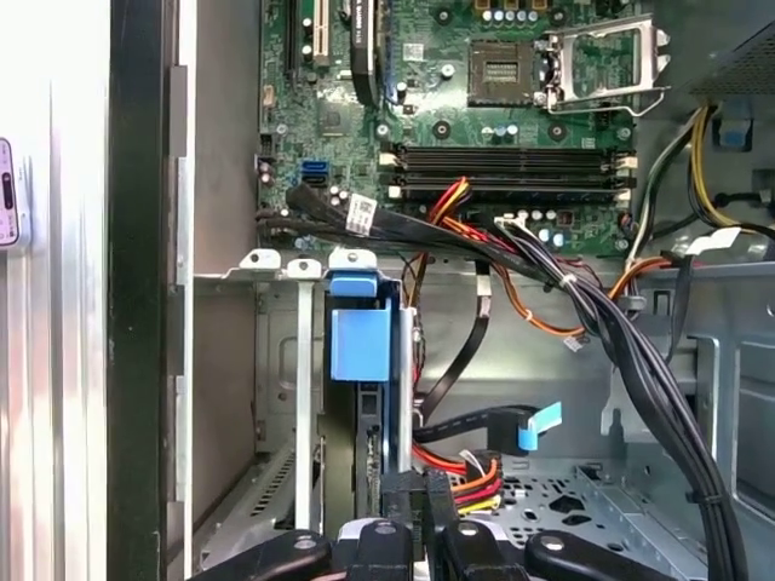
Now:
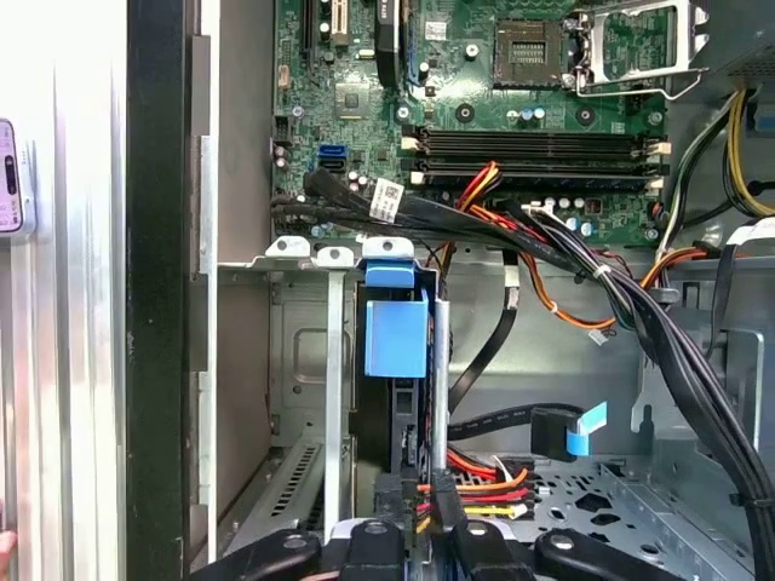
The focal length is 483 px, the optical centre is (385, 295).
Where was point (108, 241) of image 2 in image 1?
[100, 253]
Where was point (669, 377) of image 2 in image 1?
[627, 380]
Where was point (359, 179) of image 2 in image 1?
[340, 194]
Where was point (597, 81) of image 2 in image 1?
[567, 99]
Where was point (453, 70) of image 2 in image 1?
[430, 89]
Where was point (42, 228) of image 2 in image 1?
[37, 241]
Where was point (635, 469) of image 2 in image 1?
[611, 472]
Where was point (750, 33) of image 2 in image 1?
[704, 55]
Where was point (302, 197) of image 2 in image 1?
[285, 211]
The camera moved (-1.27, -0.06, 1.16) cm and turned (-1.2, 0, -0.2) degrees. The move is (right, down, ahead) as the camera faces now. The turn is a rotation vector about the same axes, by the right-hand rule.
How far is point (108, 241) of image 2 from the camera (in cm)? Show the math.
In image 1: (100, 253)
Lens distortion: small
Without the rotation = (100, 253) rotated by (1.2, 0, 0.2) degrees = (100, 242)
Shift in x = 100 - 108 = -8 px, too small to triangulate
Estimated depth ≈ 32.5 cm
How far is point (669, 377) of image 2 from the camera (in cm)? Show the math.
In image 1: (627, 380)
Lens distortion: small
Without the rotation = (627, 380) rotated by (1.2, 0, 0.2) degrees = (626, 370)
Shift in x = 626 - 669 = -43 px
Pixels from centre = 626 - 385 = 241 px
Depth = (focal length * move right - pixels from centre * move ahead) / shift = (483 * (-1.27) - 241 * 1.16) / (-43) = (-613.41 - 279.56) / (-43) = -892.97 / (-43) = 20.8 cm
